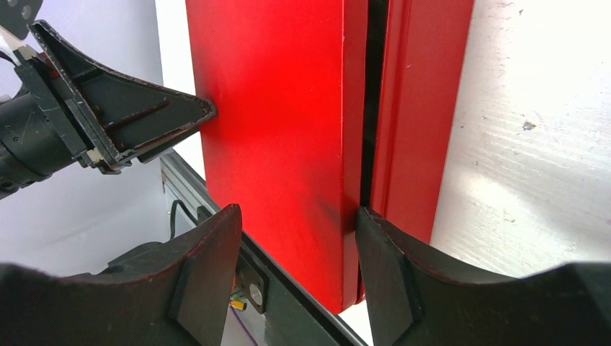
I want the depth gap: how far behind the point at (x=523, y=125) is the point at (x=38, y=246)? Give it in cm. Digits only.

41.3

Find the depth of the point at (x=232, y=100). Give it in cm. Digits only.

20.9

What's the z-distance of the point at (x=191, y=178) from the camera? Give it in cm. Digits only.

56.2

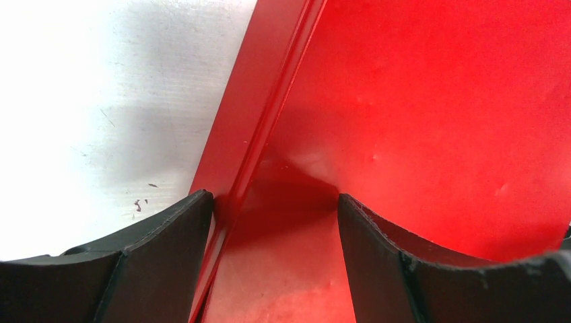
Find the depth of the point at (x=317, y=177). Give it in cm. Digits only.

14.2

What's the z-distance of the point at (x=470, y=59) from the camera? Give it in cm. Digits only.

14.9

